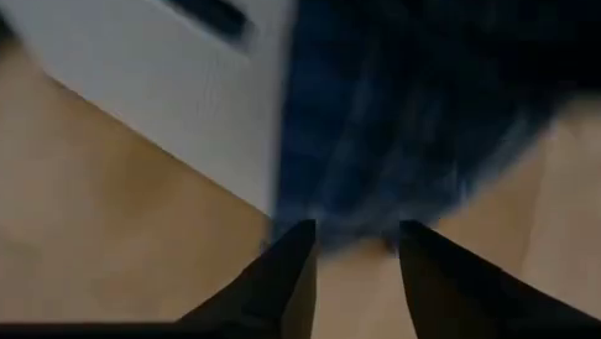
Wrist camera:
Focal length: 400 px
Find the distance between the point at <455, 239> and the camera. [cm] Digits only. 36.2
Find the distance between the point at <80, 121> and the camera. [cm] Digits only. 31.5
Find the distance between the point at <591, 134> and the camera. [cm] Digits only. 48.0
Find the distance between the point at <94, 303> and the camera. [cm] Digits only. 26.8
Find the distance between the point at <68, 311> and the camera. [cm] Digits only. 26.3
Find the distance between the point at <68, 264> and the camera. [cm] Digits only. 27.4
